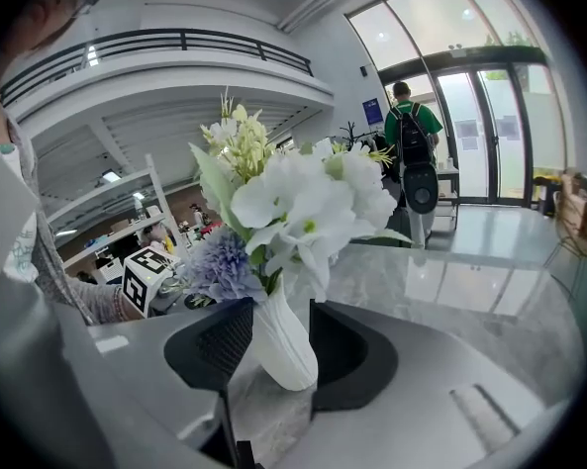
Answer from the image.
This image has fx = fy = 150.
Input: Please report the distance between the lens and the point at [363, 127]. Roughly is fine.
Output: 233 cm
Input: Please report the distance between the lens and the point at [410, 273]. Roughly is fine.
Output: 38 cm
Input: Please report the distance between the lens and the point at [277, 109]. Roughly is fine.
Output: 255 cm
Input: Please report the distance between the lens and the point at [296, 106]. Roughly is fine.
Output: 264 cm
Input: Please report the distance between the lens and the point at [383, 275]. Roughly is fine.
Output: 42 cm
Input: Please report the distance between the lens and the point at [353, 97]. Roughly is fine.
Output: 213 cm
